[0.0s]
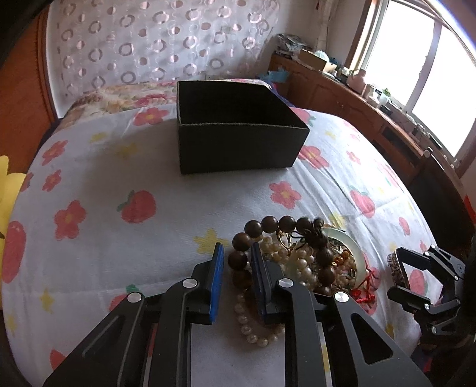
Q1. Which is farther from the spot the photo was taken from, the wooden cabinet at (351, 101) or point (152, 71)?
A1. Point (152, 71)

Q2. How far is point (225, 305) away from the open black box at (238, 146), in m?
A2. 0.129 meters

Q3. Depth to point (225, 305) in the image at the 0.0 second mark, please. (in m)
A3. 0.111 meters

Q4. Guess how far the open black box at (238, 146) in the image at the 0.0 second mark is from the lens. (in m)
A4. 0.157 meters

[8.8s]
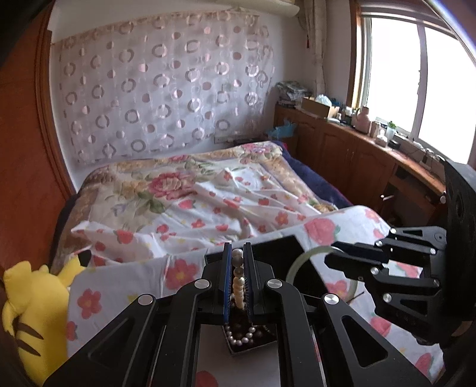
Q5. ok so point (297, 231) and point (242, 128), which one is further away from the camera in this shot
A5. Point (242, 128)

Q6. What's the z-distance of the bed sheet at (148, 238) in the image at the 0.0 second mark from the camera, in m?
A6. 0.128 meters

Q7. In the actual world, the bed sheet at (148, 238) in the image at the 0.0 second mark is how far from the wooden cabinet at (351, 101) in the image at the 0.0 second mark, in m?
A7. 1.528 meters

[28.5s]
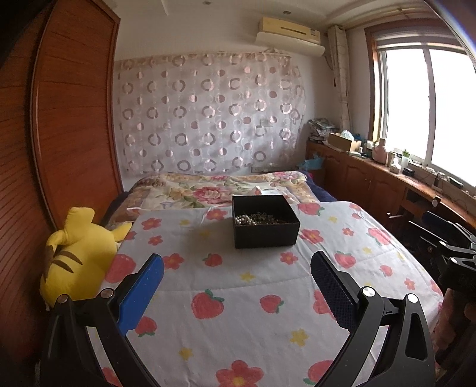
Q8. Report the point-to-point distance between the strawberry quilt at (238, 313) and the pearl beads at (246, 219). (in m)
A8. 0.217 meters

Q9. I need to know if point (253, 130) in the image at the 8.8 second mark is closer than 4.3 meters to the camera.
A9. Yes

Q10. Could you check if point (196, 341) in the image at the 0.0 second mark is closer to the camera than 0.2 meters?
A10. Yes

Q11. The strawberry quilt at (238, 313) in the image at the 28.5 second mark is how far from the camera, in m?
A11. 0.226 meters

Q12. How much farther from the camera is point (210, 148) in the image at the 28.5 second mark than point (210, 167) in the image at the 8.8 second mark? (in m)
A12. 1.011 meters

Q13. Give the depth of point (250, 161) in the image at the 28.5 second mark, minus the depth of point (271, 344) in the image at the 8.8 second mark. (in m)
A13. 2.072 meters

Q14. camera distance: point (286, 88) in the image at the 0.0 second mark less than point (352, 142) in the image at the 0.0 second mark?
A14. No

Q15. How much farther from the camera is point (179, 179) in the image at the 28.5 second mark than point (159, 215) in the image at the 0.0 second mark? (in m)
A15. 1.223 meters

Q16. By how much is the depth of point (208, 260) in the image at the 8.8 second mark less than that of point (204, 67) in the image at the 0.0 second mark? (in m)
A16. 1.301 meters

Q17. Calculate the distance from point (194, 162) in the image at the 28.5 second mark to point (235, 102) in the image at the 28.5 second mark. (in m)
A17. 0.858 meters

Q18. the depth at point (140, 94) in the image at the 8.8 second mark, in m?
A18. 1.320 meters

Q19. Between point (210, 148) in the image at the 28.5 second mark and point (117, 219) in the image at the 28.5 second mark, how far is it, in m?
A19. 1.483 meters

